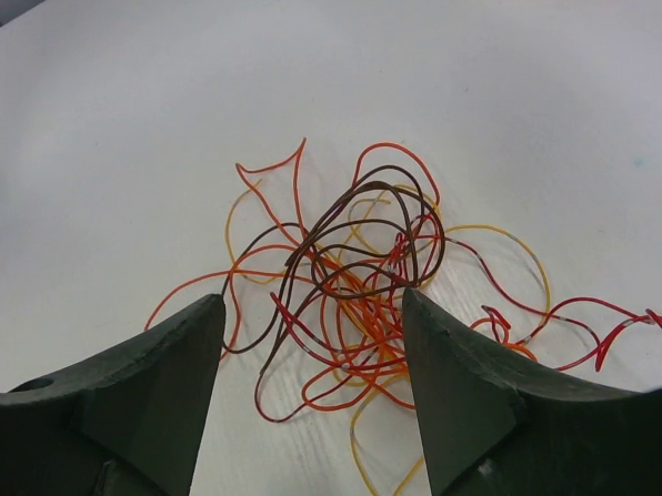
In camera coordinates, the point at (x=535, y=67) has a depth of 0.264 m.
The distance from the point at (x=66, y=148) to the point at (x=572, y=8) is 0.393 m.
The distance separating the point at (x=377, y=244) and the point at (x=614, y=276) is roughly 0.117 m.
